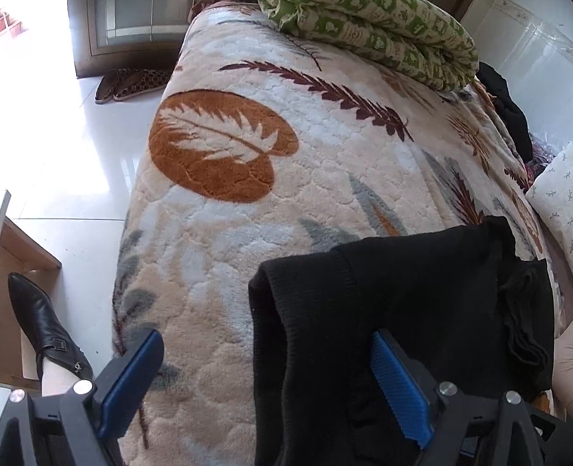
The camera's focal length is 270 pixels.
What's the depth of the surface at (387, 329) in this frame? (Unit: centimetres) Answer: 11.2 centimetres
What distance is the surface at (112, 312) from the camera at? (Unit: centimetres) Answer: 13.1 centimetres
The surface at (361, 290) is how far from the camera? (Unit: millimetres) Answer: 105 millimetres
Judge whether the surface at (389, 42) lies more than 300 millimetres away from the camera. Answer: yep
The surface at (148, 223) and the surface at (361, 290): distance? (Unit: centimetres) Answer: 13.0 centimetres
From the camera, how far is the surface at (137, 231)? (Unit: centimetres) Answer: 15.0 centimetres
